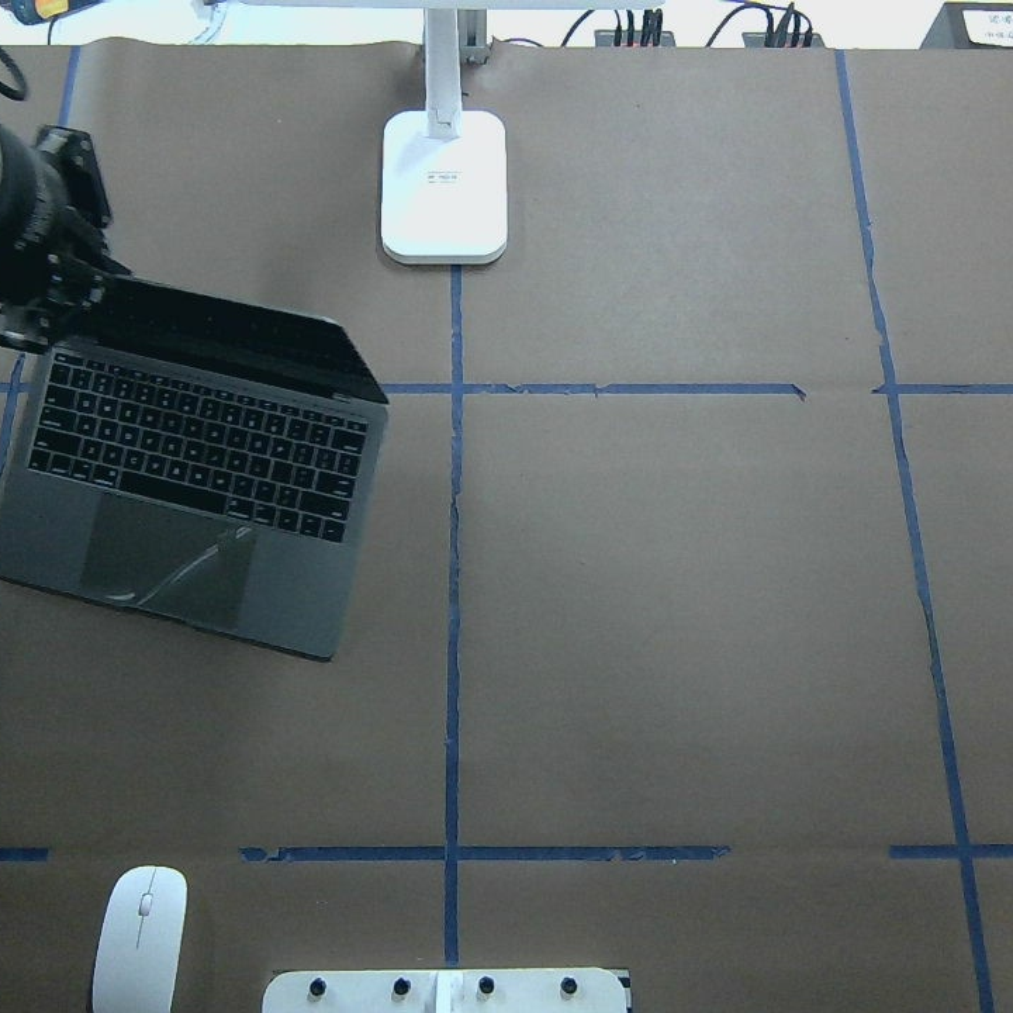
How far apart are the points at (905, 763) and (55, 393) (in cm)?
76.1
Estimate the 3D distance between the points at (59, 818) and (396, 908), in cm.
27.1
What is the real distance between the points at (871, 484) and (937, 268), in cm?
24.4
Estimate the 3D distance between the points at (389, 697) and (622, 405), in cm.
33.4
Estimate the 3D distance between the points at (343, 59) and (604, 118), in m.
0.280
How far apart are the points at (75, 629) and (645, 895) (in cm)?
50.5
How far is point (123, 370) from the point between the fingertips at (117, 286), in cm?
20.2
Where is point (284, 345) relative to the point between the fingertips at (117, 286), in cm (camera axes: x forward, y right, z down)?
18.9, 7.1, 0.7
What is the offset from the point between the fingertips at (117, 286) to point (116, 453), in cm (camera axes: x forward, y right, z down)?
18.7, -7.0, 9.8
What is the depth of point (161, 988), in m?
0.701
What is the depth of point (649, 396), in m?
0.895
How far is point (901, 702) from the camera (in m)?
0.800
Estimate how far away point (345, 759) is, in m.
0.784
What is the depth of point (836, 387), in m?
0.900
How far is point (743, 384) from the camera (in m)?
0.900
